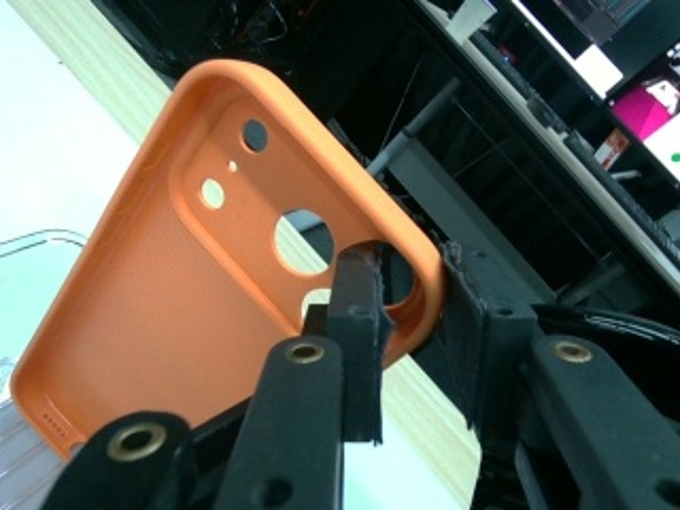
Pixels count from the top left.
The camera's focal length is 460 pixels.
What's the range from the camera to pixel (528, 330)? Approximately 0.07 meters
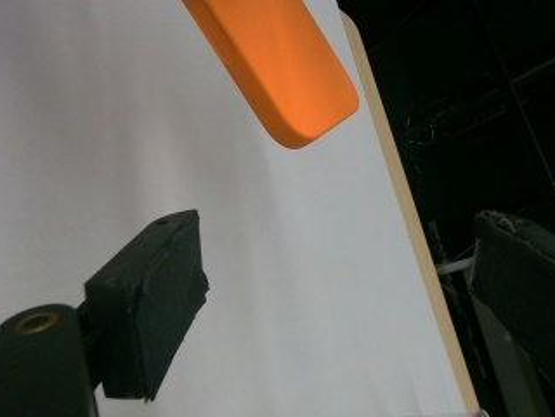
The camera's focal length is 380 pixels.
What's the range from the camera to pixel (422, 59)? Approximately 1.46 meters
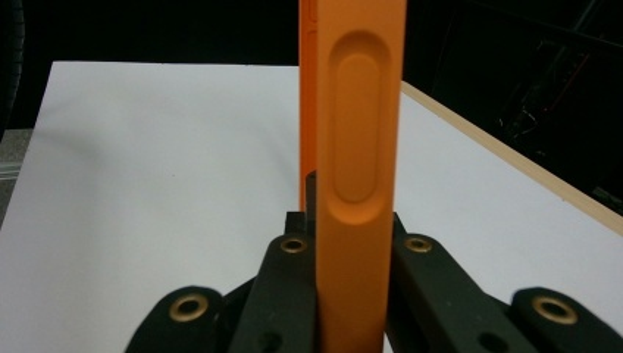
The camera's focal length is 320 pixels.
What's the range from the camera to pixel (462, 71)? Approximately 1.46 meters
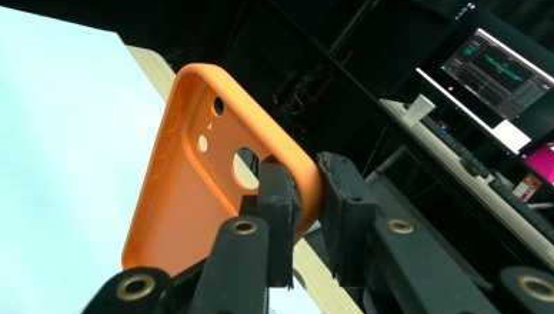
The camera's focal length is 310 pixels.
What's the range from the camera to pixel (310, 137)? Approximately 2.04 meters
